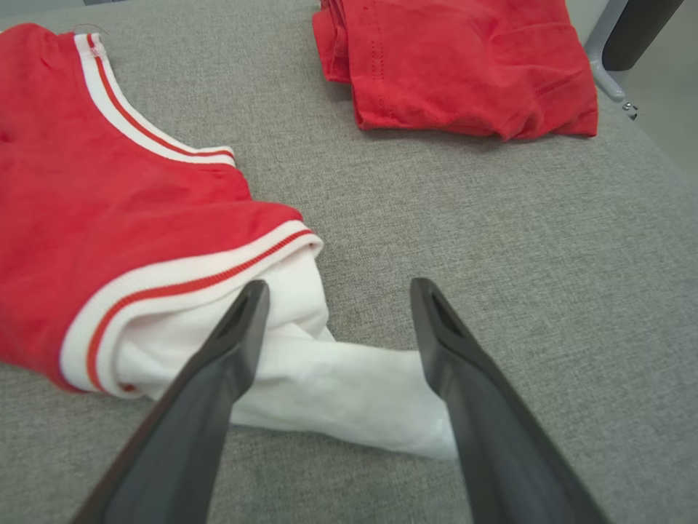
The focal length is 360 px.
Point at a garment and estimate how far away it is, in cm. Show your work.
Location: (459, 66)
Opposite edges: (323, 69), (590, 69)
Size in pixels = 590 - 323 = 267 px
Actual size ≈ 14.8 cm
Depth = focal length * actual size / size in pixels = 360 * 14.8 / 267 = 20.0 cm
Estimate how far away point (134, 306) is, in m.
0.098
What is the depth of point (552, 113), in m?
0.196
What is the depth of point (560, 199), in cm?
18.2
